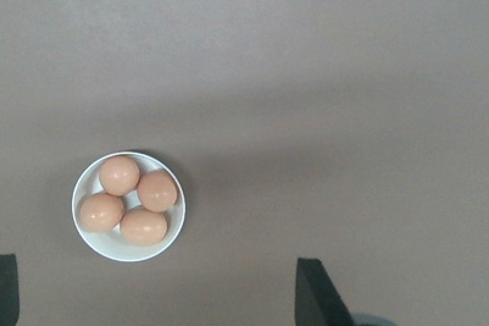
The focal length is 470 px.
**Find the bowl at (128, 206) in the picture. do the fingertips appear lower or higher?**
Lower.

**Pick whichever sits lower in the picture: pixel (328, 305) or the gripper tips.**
Pixel (328, 305).

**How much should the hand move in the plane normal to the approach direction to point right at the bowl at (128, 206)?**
0.06 m to the left, then 0.10 m down.

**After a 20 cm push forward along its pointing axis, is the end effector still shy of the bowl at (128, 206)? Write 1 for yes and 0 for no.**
1

